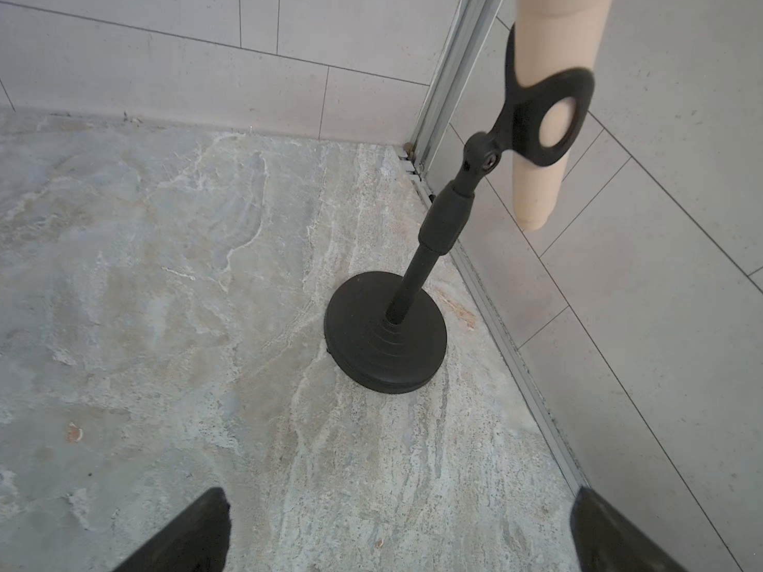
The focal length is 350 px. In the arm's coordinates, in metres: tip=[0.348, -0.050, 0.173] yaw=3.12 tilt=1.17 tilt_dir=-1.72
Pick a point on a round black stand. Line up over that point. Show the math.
Round black stand: at (390, 356)
Spot straight below the gripper: (315, 564)
Offset right in the picture ≈ 0.042 m
Offset up in the picture ≈ 0.142 m
Picture right, in the arm's axes = (cos(yaw), sin(yaw)) = (cos(3.12), sin(3.12)) = (-1.000, 0.022)
Picture up, in the arm's axes = (-sin(yaw), cos(yaw)) = (-0.022, -1.000)
Move = offset right · picture right + offset up · picture up = 0.042 · (-1.000, 0.022) + 0.142 · (-0.022, -1.000) = (-0.045, -0.141) m
Target = tip + move = (0.348, -0.050) + (-0.045, -0.141) = (0.303, -0.191) m
Length of the move = √((-0.045)² + (-0.141)²) = 0.148 m
Lined up before the move (within 0.02 m)? 0.148 ≥ 0.02, so no
